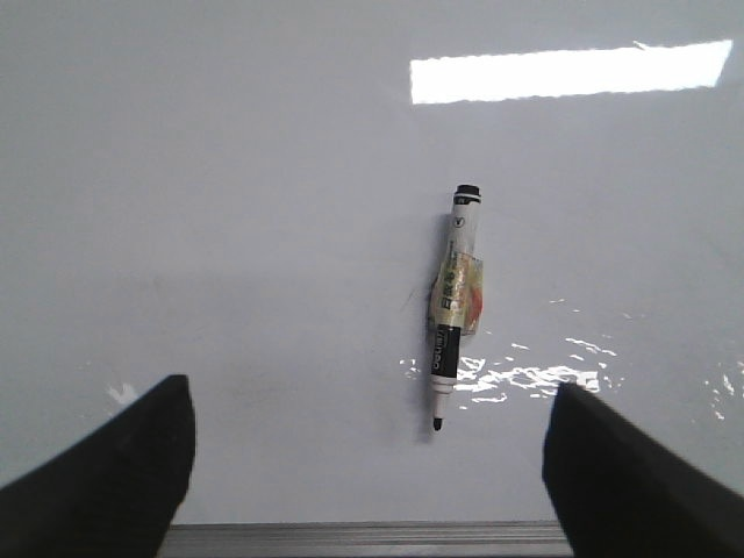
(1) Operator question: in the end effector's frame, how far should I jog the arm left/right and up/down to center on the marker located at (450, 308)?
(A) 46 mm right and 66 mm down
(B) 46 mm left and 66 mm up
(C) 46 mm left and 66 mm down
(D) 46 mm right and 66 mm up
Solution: A
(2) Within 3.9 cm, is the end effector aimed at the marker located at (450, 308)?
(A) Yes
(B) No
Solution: B
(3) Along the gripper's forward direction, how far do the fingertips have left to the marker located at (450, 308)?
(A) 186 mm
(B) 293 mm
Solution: A
